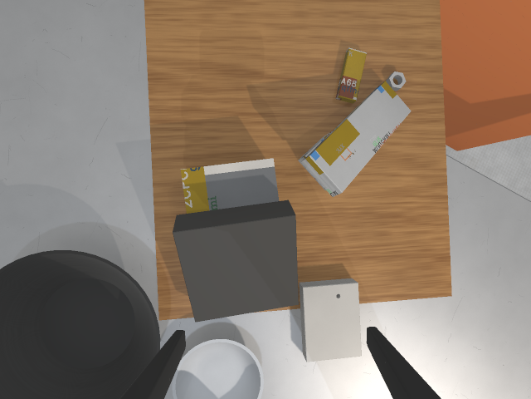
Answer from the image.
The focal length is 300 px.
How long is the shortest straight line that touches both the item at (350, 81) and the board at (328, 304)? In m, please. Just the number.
0.182

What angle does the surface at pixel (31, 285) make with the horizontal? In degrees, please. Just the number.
54

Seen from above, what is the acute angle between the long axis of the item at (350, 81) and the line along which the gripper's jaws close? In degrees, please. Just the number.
76

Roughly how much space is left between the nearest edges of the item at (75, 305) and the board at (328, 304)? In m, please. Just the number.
0.132

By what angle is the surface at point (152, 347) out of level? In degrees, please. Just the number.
57

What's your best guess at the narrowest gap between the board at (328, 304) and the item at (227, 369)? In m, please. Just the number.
0.044

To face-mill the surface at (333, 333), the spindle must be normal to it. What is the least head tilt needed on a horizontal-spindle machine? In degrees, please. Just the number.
90

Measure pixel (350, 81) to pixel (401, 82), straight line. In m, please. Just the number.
0.056

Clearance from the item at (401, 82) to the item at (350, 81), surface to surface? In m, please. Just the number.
0.029

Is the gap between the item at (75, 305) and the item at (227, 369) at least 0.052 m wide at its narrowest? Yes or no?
no

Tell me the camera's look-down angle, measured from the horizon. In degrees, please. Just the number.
84

